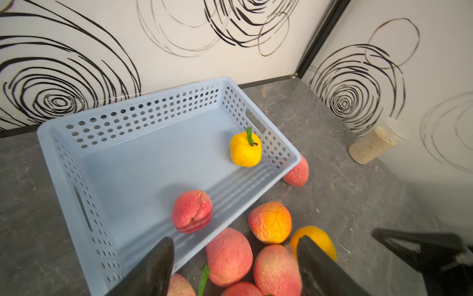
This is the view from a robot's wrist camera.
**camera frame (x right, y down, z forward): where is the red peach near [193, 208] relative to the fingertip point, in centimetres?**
(-6.3, 3.1, 15.2)

